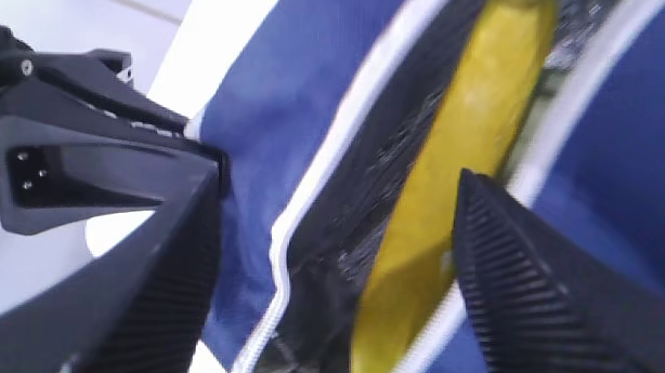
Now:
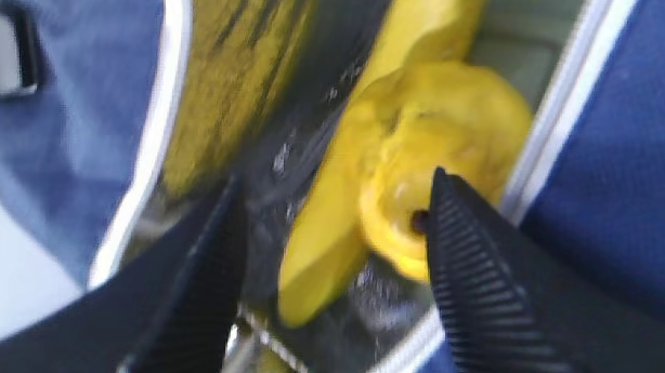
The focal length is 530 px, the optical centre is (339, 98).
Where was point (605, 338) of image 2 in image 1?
on the gripper
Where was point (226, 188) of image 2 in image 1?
on the gripper
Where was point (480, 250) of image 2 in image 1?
on the gripper
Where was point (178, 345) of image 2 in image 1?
on the gripper
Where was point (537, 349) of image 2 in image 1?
on the gripper
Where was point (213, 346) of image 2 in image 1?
on the gripper
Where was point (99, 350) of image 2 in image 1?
on the gripper
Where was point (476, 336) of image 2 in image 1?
on the gripper
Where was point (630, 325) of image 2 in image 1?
on the gripper
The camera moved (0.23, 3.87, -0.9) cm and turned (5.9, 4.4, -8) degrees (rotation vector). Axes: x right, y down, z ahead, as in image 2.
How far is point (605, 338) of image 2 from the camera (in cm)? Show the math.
Match in image 1: it moves with the camera, so can't triangulate
Depth by eye ≈ 6.3 cm
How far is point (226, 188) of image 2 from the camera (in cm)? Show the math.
Match in image 1: it moves with the camera, so can't triangulate
Depth by eye ≈ 10.7 cm
